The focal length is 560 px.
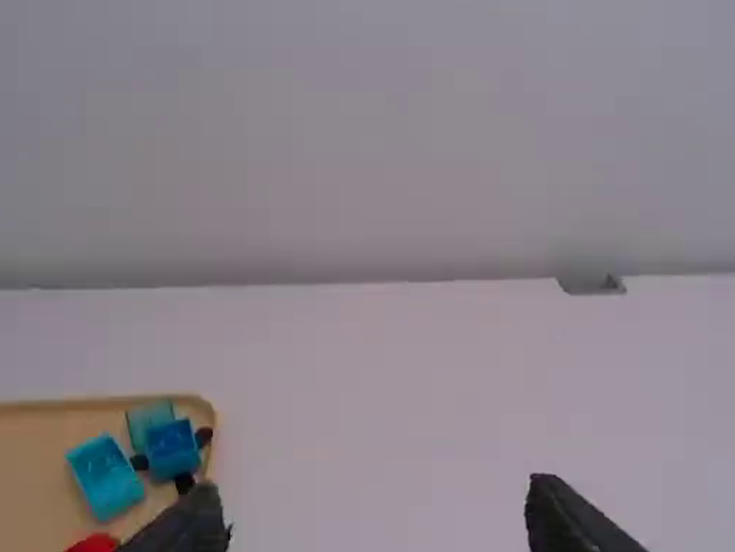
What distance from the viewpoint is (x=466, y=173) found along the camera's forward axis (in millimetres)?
552

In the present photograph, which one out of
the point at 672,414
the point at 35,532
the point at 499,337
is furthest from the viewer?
the point at 499,337

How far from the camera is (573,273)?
0.606 metres

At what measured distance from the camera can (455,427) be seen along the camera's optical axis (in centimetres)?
42.3

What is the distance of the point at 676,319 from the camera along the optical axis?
533 mm

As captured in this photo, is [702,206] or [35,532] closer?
[35,532]

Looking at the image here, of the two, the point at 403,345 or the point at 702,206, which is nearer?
the point at 403,345

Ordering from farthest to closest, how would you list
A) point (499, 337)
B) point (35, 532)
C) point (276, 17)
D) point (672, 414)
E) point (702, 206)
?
point (702, 206) → point (499, 337) → point (276, 17) → point (672, 414) → point (35, 532)

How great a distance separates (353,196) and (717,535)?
404 millimetres

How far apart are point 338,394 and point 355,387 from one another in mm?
16

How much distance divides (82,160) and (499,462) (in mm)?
454

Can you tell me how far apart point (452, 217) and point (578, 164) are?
0.133 m

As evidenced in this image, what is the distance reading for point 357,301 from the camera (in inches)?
22.02

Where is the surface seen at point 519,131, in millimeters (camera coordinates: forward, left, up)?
(532, -143, 135)

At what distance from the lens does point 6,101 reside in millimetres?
497

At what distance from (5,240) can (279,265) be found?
0.909 feet

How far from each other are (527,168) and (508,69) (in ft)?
0.323

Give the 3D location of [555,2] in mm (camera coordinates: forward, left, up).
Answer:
(471, -156, 226)

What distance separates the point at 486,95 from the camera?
1.678ft

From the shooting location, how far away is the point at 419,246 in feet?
1.953

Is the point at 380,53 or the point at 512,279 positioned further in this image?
the point at 512,279

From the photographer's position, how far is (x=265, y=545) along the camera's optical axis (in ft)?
1.129

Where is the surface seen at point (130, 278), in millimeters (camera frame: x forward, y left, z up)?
(603, 254, -3)
